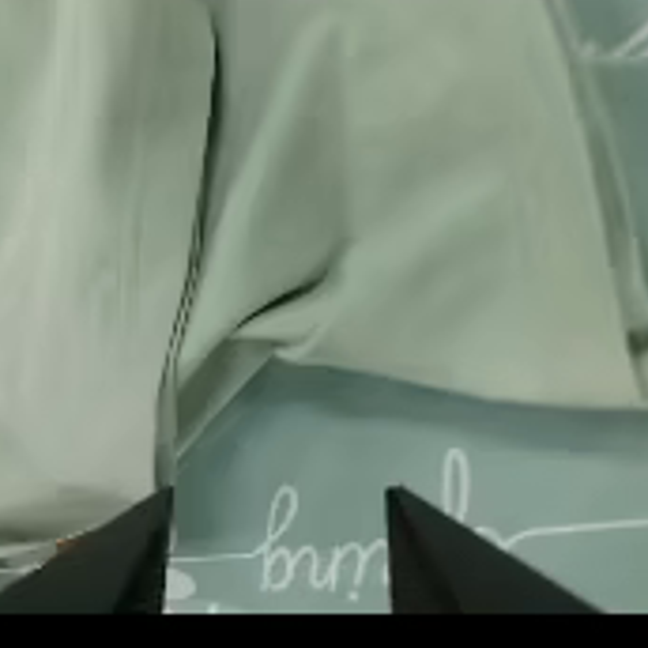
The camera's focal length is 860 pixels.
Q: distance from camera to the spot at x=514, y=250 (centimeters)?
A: Maybe 23.5 cm.
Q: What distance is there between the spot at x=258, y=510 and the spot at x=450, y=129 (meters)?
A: That's roughly 0.149 m.
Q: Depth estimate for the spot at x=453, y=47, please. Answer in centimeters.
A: About 23.1 cm from the camera.
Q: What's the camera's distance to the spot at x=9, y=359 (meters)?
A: It's about 0.358 m away.
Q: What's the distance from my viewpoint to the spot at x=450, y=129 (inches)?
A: Around 9.3 in.
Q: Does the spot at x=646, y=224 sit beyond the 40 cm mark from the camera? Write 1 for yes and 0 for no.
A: 0
